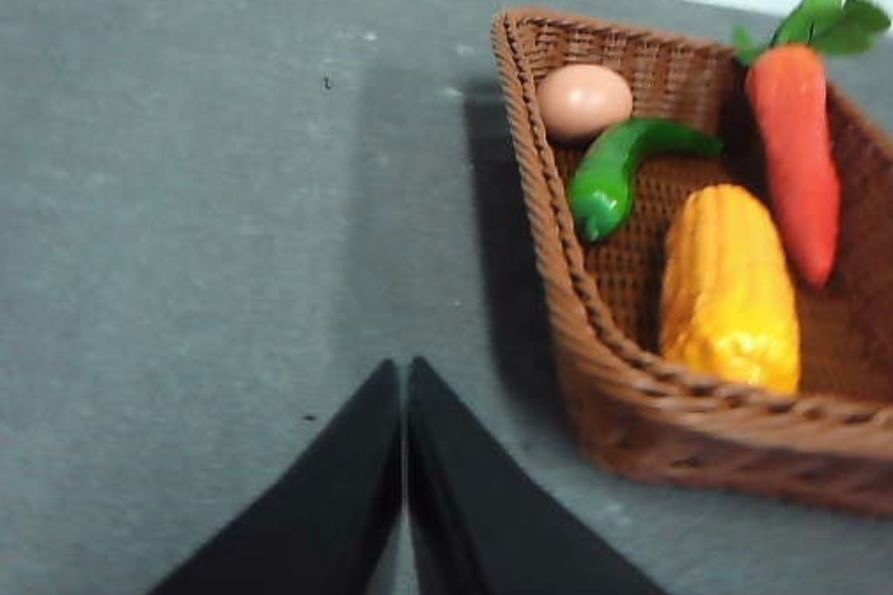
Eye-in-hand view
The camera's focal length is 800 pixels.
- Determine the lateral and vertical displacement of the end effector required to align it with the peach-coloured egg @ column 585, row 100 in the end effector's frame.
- 9.6cm right / 3.6cm down
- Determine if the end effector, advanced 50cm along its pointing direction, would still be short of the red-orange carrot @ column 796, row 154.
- no
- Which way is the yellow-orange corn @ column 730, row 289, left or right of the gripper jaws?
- right
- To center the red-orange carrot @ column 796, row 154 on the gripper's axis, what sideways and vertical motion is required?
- 19.5cm right / 5.6cm down
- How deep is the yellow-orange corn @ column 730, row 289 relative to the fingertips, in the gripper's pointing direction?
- 14.4cm
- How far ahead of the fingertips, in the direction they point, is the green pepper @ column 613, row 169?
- 24.5cm
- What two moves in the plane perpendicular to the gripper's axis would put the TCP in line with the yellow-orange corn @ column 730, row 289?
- 11.1cm right / 6.0cm down
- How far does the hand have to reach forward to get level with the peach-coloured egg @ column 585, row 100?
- 31.6cm
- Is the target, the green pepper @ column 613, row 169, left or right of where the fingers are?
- right
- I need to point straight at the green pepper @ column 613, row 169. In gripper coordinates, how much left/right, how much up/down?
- 9.5cm right / 5.1cm down
